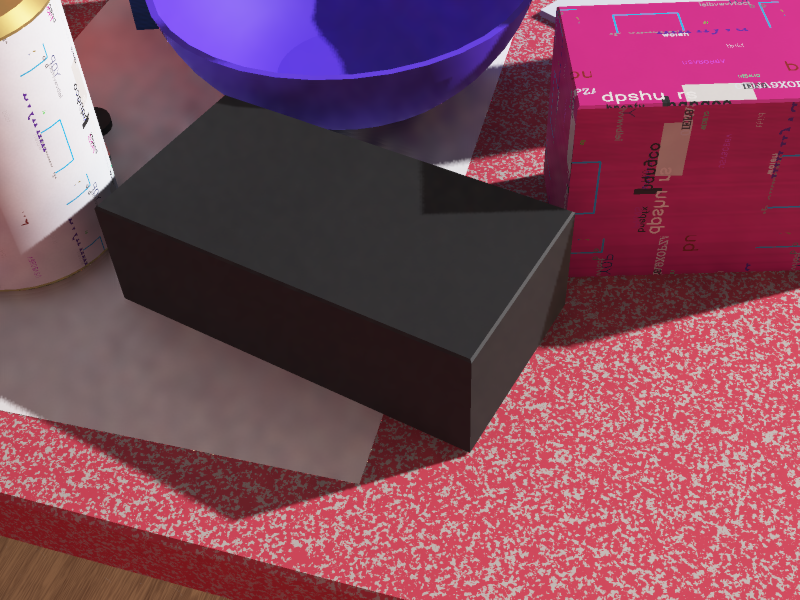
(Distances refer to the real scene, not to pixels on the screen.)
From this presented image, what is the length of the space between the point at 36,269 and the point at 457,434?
17.3 cm

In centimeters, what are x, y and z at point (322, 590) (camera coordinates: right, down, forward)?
(-2.3, 8.7, 30.9)

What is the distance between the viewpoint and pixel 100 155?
0.389 meters

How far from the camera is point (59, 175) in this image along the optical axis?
1.206 feet

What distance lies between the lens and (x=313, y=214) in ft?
1.148

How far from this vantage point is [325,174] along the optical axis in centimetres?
36.4

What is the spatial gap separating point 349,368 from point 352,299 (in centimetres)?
2.9

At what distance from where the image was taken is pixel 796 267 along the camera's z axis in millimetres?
386

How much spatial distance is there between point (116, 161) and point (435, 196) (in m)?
0.169

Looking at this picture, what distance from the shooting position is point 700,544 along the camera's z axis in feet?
1.018

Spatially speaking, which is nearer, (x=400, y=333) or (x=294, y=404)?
(x=400, y=333)

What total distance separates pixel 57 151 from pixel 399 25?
20.6cm

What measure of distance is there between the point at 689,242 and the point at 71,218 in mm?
228

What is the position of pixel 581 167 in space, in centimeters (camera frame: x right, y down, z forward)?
(6.2, -4.5, 35.1)

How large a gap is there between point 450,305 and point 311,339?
0.051 meters

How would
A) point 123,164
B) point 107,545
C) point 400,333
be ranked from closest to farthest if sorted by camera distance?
point 400,333, point 107,545, point 123,164

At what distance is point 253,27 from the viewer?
0.497 meters

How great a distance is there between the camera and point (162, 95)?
0.483 m

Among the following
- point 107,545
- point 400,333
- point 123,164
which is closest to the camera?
point 400,333

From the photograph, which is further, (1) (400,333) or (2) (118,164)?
(2) (118,164)

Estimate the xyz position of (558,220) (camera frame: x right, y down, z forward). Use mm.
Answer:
(53, -27, 343)

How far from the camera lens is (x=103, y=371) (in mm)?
367
